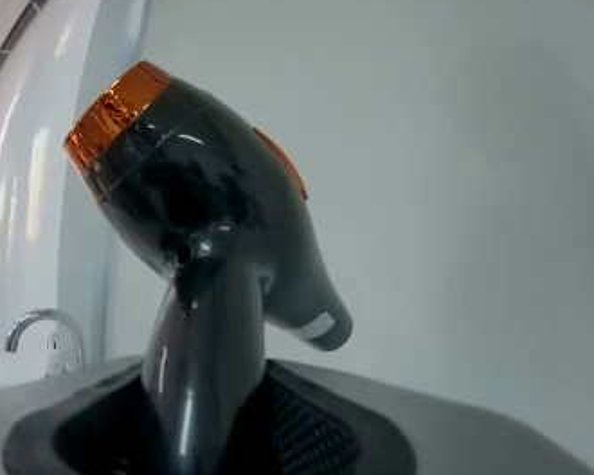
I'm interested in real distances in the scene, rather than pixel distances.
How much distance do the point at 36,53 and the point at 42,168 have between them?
0.925 metres

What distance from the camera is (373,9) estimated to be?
20.21 inches

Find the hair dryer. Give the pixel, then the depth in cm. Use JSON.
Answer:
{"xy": [195, 189], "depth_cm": 9.6}

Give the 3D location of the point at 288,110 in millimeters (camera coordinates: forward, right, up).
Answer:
(561, -7, 270)

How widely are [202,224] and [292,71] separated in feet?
1.941

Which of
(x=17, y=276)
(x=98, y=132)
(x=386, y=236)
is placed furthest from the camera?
(x=17, y=276)

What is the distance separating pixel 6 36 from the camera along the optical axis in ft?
3.194

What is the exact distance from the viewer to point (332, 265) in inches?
20.28

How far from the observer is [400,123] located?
49.6 cm

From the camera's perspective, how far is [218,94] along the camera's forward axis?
0.619 metres

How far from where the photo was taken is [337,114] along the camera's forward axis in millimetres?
530

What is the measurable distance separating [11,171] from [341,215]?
1.402 metres

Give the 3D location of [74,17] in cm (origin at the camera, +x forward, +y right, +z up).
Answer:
(66.7, -83.6, 94.7)

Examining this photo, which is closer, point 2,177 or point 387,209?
point 387,209

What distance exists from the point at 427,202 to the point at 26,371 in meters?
1.002

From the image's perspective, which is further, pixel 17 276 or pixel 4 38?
pixel 4 38

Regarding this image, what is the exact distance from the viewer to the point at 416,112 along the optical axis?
48.8 centimetres

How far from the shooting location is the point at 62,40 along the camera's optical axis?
0.685 meters
